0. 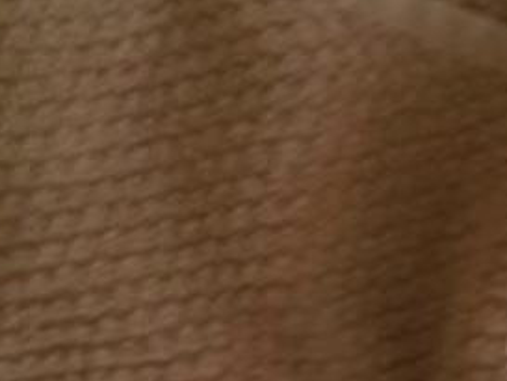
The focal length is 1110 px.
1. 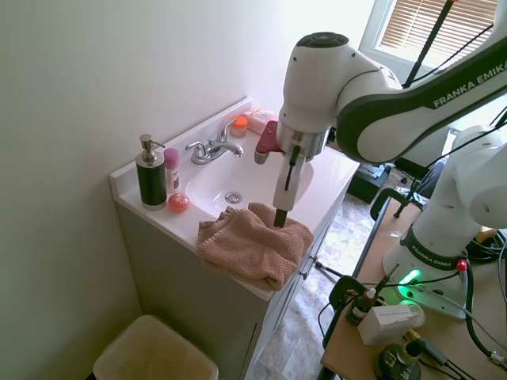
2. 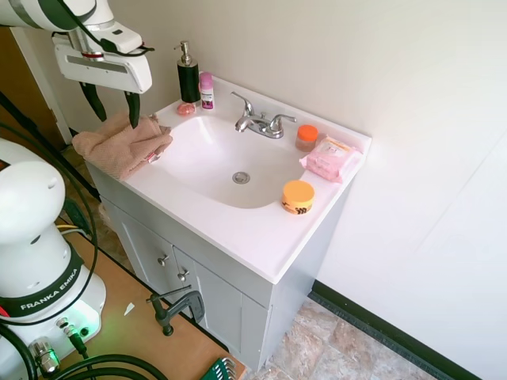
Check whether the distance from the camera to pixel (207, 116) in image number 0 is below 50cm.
Yes.
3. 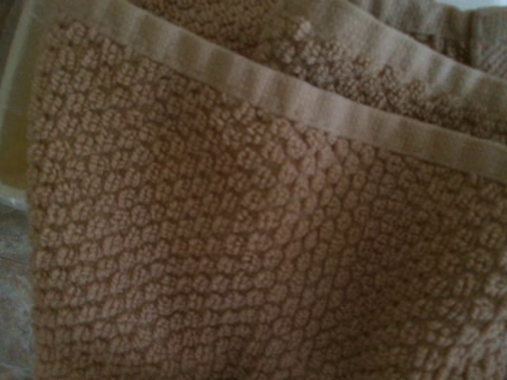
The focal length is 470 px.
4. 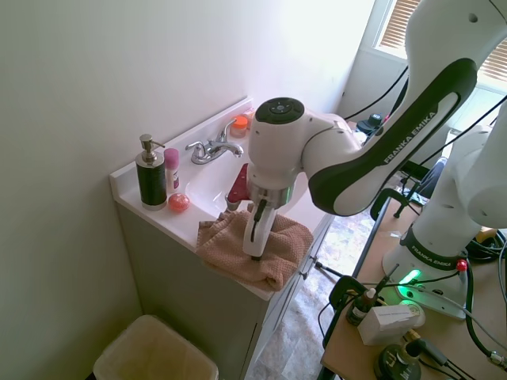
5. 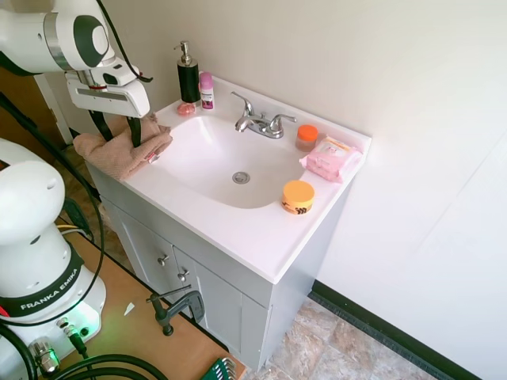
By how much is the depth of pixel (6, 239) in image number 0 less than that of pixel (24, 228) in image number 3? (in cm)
75.1cm.
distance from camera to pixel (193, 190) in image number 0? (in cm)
Approximately 21.7cm.
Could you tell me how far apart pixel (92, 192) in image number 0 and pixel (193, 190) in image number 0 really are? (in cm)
Approximately 1.9cm.
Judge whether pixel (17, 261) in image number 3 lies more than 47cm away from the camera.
Yes.
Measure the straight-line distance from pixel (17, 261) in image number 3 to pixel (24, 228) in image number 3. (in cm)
Approximately 6.7cm.
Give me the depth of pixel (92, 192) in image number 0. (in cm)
Approximately 21.9cm.
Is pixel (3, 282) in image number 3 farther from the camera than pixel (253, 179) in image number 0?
Yes.
